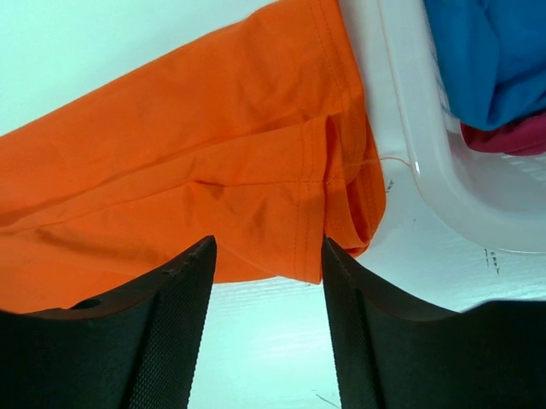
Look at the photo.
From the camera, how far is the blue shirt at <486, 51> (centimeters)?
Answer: 14.4cm.
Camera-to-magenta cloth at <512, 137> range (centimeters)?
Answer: 16.2cm.
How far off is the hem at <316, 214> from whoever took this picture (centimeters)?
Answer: 21.4cm.
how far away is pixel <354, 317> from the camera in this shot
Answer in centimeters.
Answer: 8.3cm.
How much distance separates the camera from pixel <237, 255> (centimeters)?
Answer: 23.0cm.
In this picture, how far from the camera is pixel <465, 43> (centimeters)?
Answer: 13.1cm.
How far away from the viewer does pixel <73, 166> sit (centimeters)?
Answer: 29.3cm.
